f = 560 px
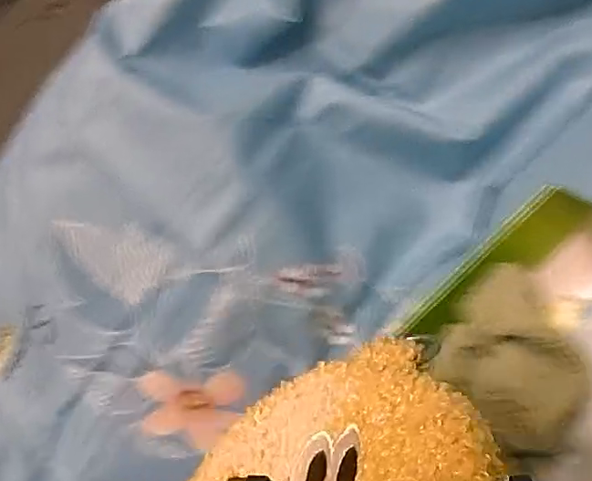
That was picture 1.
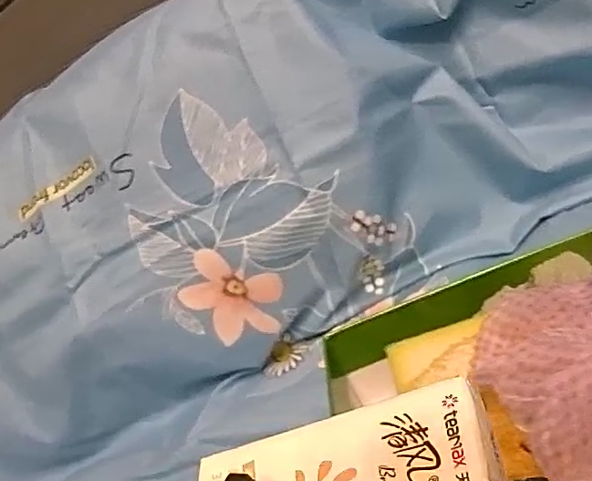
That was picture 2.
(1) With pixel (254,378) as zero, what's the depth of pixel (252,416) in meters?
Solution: -0.07
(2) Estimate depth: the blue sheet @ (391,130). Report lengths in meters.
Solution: 0.46
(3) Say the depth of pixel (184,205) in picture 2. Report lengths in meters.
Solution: 0.47
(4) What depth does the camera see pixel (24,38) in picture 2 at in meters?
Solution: 0.61
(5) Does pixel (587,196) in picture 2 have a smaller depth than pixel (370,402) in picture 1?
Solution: no
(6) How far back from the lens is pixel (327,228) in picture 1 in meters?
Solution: 0.42
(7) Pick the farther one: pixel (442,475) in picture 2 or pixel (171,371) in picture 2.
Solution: pixel (171,371) in picture 2
